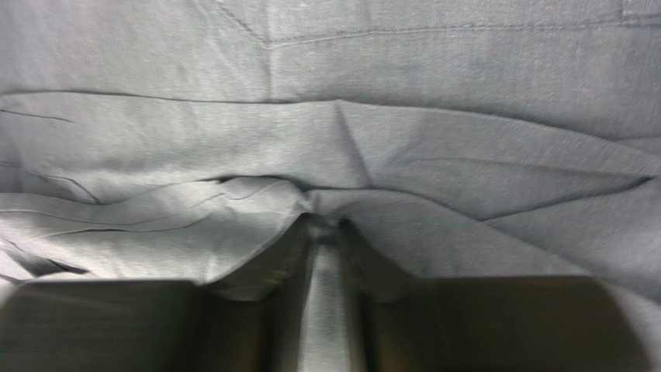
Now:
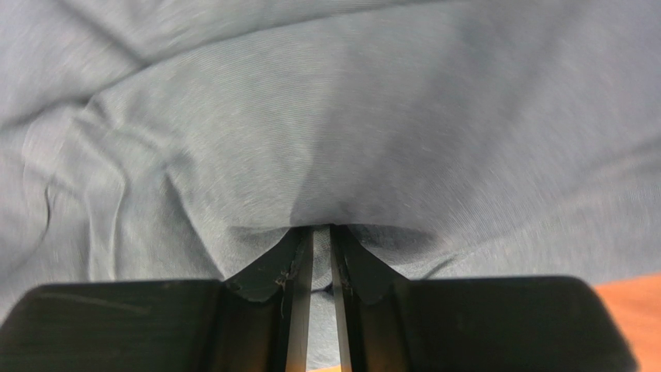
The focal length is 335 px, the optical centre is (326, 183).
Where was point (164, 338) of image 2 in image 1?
on the gripper
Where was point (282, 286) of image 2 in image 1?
on the gripper
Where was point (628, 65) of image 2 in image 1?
out of view
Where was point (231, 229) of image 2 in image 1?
hidden
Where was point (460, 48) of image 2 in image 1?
out of view
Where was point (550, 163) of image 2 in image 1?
out of view
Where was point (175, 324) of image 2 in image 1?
on the gripper
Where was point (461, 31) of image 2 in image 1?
out of view
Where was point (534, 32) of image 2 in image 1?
out of view
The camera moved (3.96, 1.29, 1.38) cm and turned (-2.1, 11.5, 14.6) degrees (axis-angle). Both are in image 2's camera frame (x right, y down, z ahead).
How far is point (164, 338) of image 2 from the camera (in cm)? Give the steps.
Match in image 1: it moves with the camera, so can't triangulate
Depth by eye ~ 3.1 cm
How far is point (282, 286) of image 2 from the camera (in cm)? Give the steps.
Match in image 1: it moves with the camera, so can't triangulate
Depth by eye ~ 7.4 cm
